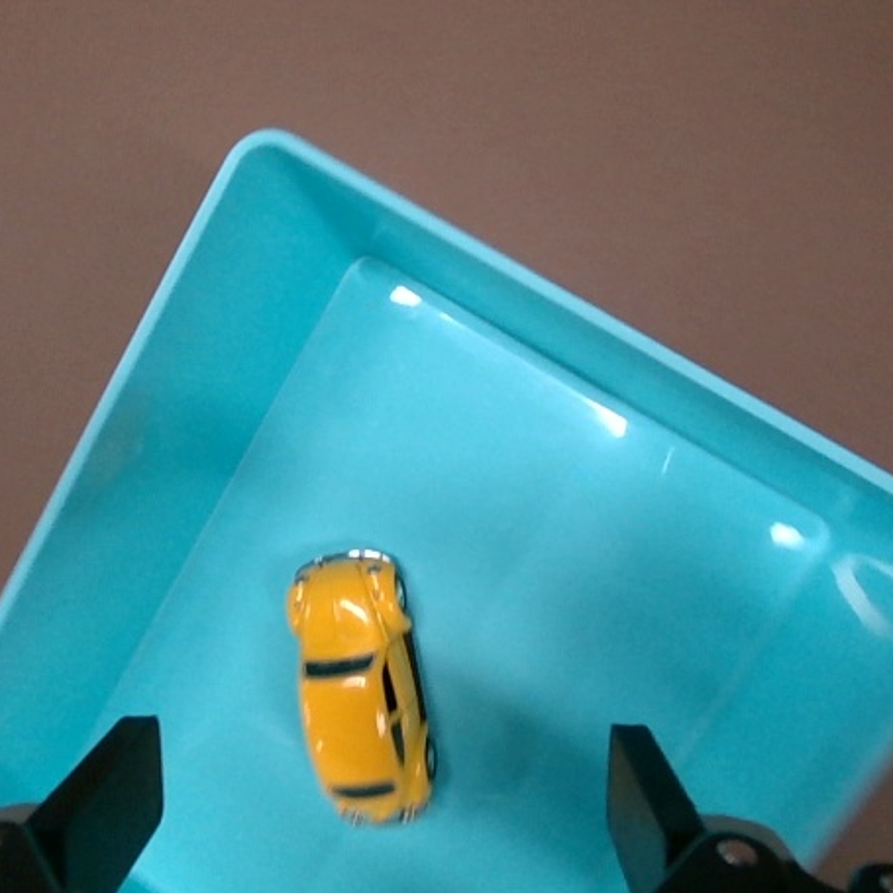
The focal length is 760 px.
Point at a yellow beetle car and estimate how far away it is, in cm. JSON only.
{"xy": [364, 717], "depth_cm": 29.0}
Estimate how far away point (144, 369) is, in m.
0.24
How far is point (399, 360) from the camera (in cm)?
32.1
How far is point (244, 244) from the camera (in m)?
0.25
